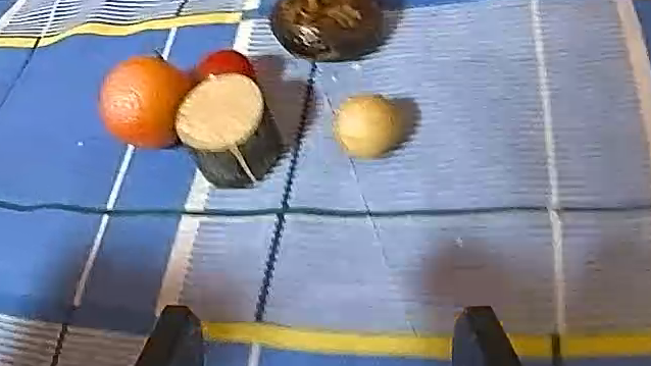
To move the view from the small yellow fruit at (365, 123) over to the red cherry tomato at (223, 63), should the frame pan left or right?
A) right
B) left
B)
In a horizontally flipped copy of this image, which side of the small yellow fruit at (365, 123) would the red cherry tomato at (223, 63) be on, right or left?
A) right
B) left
A)
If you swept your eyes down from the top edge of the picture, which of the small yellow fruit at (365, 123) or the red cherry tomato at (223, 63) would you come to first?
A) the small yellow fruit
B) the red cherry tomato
B)
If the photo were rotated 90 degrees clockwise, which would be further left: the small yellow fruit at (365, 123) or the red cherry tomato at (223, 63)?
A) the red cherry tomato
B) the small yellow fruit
B)
